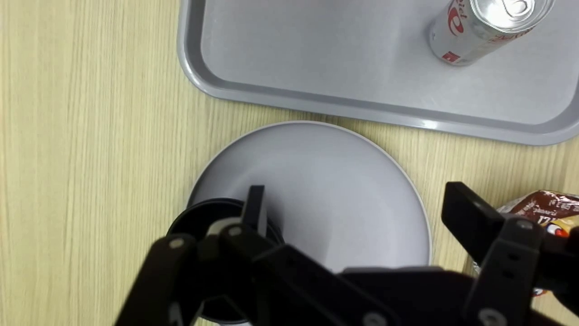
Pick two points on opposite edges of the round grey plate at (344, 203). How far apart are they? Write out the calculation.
Physical size ≈ 23.2 cm
Edges: (227, 146), (430, 242)
Size in the image = sqrt((430 - 227)^2 + (242 - 146)^2) = 225 px
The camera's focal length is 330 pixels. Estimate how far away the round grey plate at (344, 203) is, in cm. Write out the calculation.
Distance from the camera = focal length * physical size / size in the image = 330 * 23.2 / 225 = 34.0 cm
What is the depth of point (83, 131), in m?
0.387
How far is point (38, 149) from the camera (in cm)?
39.7
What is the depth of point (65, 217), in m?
0.400
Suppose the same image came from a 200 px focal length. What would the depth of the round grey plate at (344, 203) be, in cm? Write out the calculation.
Distance from the camera = focal length * physical size / size in the image = 200 * 23.2 / 225 = 20.6 cm
